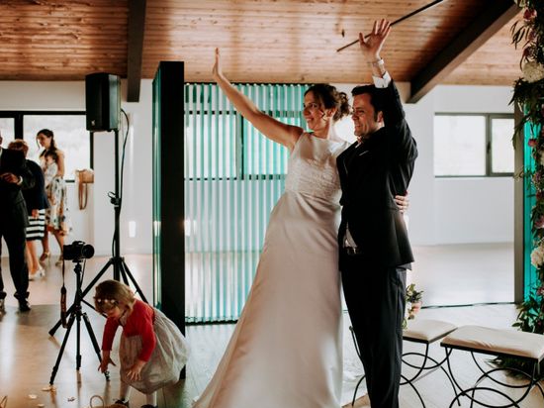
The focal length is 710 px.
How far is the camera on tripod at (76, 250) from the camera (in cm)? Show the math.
Opposite edges: (62, 255), (94, 247)
Physical size ≈ 19.8 cm
Size in the image = √((94 − 62)² + (255 − 247)²) = 33 px
Depth = focal length × physical size / size in the image = 710 × 19.8 / 33 = 426.0 cm
